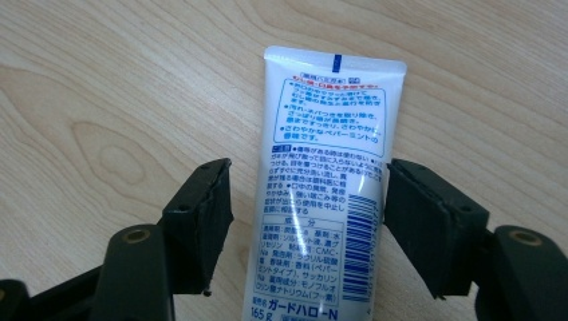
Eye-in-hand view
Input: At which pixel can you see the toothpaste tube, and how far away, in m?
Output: x=324, y=194, 0.096 metres
